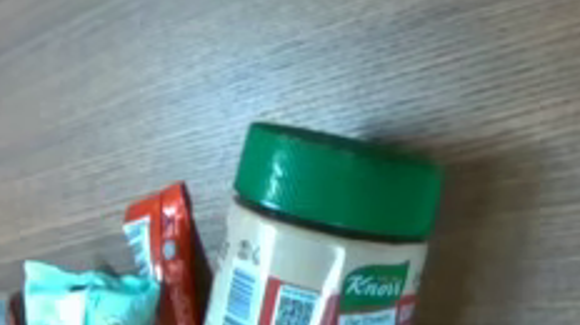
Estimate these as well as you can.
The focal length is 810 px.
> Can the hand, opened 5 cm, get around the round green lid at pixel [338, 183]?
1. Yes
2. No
1
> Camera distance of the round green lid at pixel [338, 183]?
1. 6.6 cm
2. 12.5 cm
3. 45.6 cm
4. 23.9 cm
4
